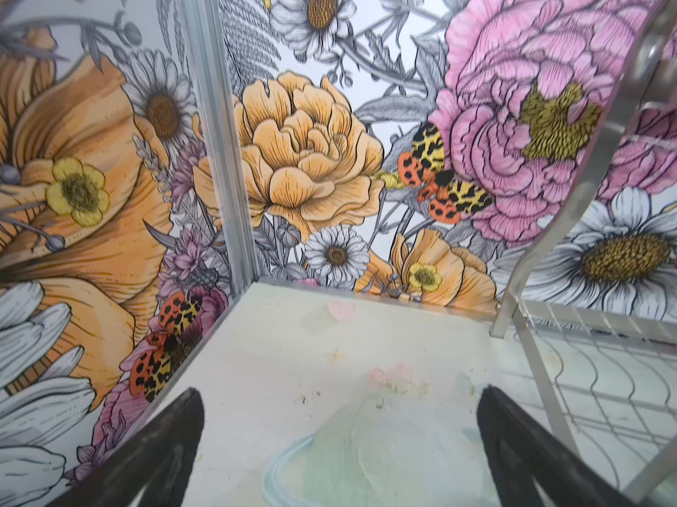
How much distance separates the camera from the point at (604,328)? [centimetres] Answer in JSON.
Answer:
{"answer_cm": 42.6}
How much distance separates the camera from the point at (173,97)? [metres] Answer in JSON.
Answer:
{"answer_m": 0.385}
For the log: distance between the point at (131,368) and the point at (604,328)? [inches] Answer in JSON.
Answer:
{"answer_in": 26.6}
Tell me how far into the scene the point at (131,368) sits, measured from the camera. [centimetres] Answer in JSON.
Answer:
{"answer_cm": 38.4}
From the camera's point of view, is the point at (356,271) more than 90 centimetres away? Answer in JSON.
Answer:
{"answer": false}
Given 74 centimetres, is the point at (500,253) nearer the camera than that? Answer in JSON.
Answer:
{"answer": true}
